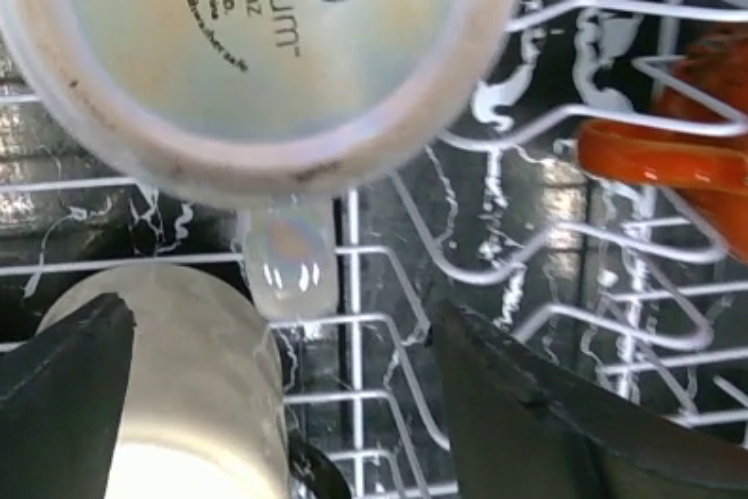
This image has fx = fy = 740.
end effector lateral offset to the dish rack @ (650, 329) - Right 15.4 centimetres.
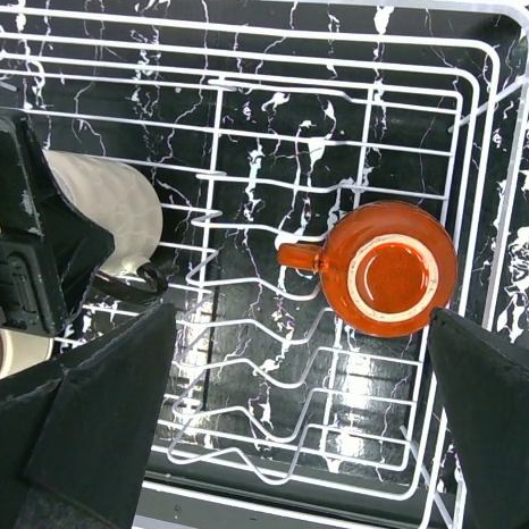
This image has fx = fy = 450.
end effector lateral offset to the orange-lined mug @ (384, 262) - Right 4.6 centimetres.
